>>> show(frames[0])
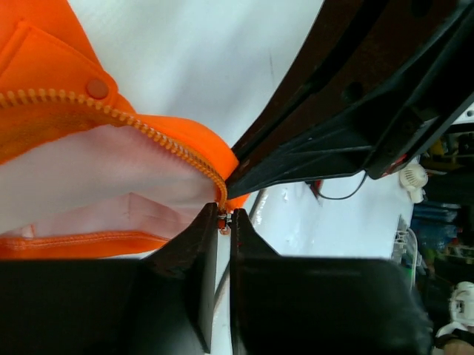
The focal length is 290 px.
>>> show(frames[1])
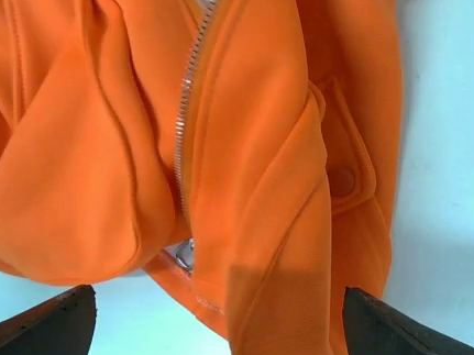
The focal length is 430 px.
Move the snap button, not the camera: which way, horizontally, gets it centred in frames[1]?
left
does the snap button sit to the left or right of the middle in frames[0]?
left
